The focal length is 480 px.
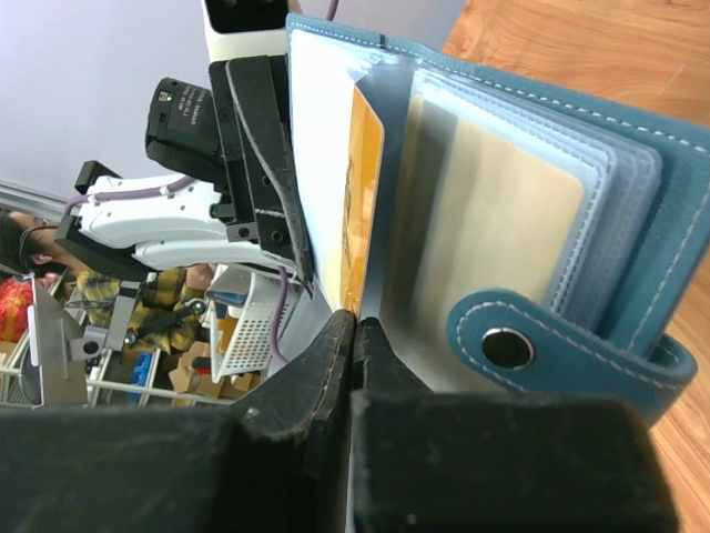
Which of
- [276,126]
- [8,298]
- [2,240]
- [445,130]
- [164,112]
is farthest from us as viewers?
[8,298]

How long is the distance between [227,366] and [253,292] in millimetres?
177

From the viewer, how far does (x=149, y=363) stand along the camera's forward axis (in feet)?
13.777

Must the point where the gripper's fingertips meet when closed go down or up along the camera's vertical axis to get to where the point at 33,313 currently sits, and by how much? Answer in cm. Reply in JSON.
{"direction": "down", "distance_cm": 4.8}

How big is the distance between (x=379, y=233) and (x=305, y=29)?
0.085 m

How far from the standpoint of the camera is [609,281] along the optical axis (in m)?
0.085

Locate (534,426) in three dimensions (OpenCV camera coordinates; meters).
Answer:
(0.012, 0.011, 0.032)

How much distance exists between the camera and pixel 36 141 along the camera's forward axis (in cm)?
69.7

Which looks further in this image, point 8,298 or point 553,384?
point 8,298

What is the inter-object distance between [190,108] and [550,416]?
0.329 m

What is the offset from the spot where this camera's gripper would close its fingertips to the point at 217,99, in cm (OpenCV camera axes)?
(-7.1, -10.4, 9.9)

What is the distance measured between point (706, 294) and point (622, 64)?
0.614ft

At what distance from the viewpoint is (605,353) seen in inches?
3.22

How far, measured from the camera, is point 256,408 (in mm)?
76

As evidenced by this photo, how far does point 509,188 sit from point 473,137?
0.015m

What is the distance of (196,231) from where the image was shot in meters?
0.471

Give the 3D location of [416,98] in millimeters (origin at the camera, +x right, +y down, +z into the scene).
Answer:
(15, -42, 117)

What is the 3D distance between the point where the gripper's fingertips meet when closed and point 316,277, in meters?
0.051

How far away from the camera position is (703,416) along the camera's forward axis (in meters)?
0.228

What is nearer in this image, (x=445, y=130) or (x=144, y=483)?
(x=144, y=483)

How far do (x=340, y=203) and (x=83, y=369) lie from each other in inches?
34.52

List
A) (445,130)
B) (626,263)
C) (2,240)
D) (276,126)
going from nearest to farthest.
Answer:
(626,263), (445,130), (276,126), (2,240)

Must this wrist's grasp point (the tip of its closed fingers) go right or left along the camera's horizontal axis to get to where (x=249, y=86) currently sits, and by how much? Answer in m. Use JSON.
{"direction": "left", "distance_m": 0.053}

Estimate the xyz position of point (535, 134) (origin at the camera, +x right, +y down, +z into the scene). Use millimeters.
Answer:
(35, -25, 89)

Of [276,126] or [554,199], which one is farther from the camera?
[276,126]

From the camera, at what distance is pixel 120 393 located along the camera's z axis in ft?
13.282

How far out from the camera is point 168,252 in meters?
0.522
